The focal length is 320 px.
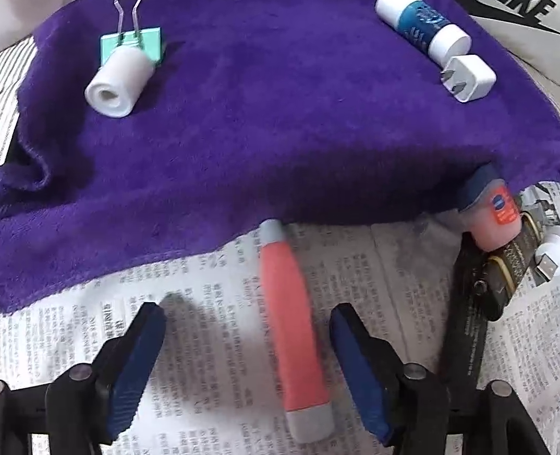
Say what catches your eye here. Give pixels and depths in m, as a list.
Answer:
- purple towel (252, 114): 0.160 m
- white roll (119, 82): 0.136 m
- white-and-blue stick (422, 23): 0.184 m
- newspaper (158, 437): 0.097 m
- pink-and-grey tube (293, 333): 0.111 m
- green binder clip (132, 39): 0.160 m

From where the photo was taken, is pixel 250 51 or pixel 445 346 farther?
pixel 250 51

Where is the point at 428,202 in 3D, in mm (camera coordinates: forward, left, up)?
(135, -68, 11)

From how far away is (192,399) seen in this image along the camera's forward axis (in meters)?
0.11

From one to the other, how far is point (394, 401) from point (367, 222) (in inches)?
3.31

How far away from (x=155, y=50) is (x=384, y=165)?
0.15m

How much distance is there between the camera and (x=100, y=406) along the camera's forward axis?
0.197 ft

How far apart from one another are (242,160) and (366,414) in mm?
117

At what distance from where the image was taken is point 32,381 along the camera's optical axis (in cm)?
9.7

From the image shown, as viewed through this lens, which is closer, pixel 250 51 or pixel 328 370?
pixel 328 370

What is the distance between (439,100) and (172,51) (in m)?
0.18

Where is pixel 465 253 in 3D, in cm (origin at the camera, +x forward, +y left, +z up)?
(13.3, -8.8, -1.2)

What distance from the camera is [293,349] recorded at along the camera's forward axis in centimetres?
10.9

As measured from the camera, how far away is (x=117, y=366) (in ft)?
0.24

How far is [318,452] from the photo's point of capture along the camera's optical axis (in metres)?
0.10

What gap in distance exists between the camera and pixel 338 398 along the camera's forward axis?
0.11m

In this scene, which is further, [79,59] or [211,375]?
[79,59]

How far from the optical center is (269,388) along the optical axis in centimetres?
11.1
